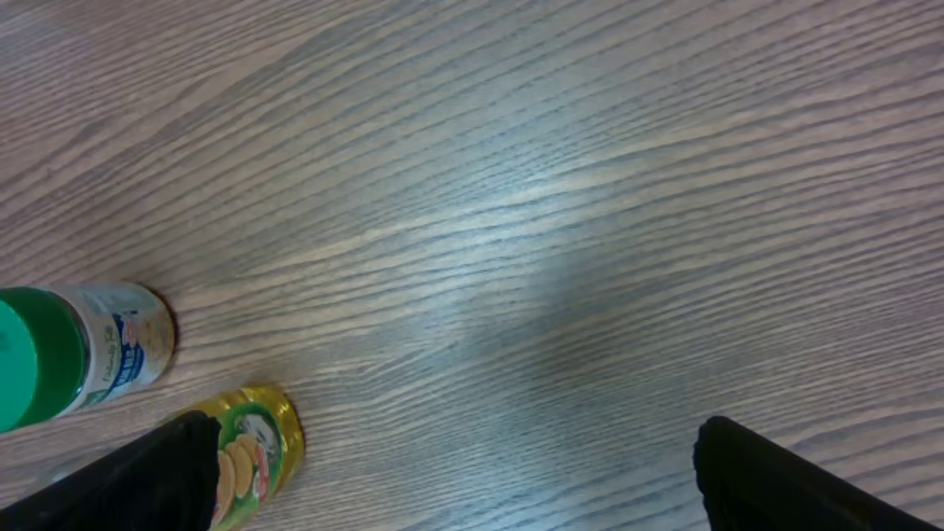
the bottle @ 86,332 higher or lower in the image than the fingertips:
Higher
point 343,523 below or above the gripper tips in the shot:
Below
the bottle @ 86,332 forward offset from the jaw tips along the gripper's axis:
12.2 centimeters
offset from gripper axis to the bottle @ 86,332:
Left by 18.6 centimeters and down by 5.5 centimeters
